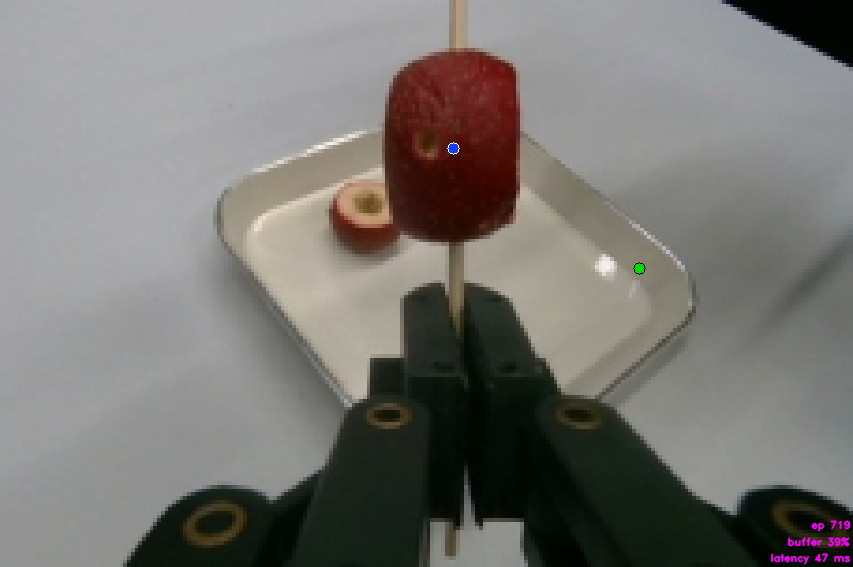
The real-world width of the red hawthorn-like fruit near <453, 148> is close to 0.021 m.
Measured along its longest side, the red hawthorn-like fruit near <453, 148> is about 0.030 m.
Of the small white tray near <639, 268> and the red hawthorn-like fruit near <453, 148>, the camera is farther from the small white tray.
